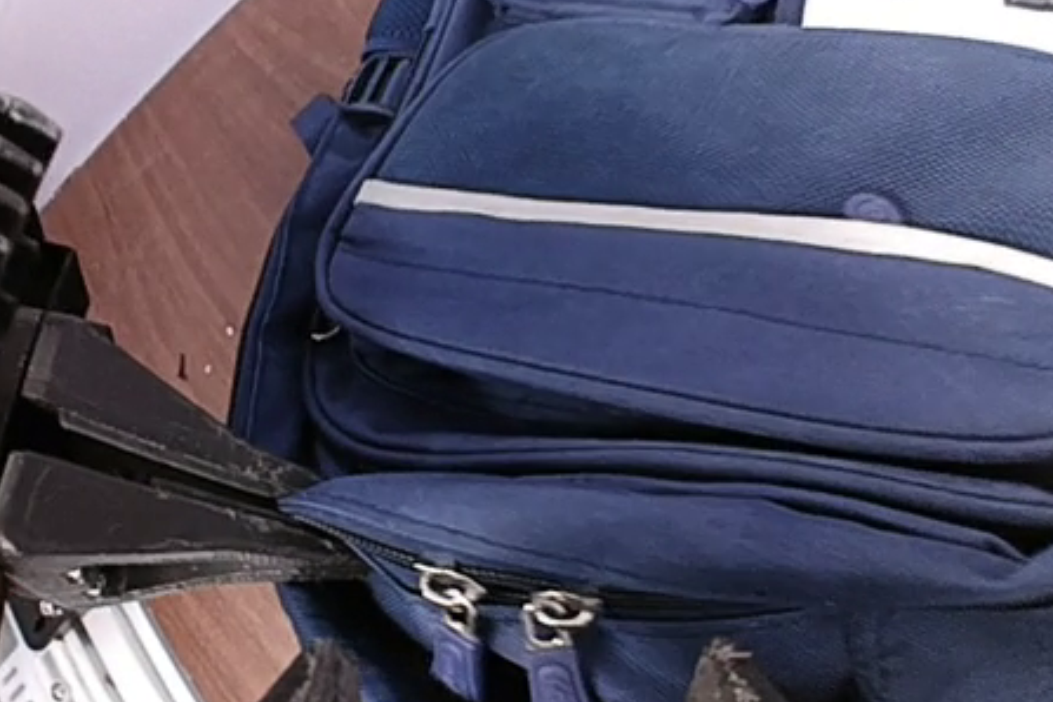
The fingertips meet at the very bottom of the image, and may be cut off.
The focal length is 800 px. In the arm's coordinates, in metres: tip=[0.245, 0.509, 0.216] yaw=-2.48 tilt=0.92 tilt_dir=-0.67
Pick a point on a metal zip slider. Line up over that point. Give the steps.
Metal zip slider: pixel (444, 587)
Going straight down, the gripper lands at: (595, 662)
Gap right in the picture ≈ -0.026 m
Gap up in the picture ≈ 0.014 m
Picture right, in the arm's axes = (cos(yaw), sin(yaw)) = (cos(-2.48), sin(-2.48)) = (-0.789, -0.614)
Picture up, in the arm's axes = (-sin(yaw), cos(yaw)) = (0.614, -0.789)
Move = gap right * picture right + gap up * picture up = -0.026 * (-0.789, -0.614) + 0.014 * (0.614, -0.789) = (0.029, 0.005) m
New position = tip + move = (0.245, 0.509) + (0.029, 0.005) = (0.274, 0.514) m
Distance to move = sqrt(0.029^2 + 0.005^2) = 0.029 m
Lined up before the move (within 0.02 m)? 0.029 >= 0.02, so no
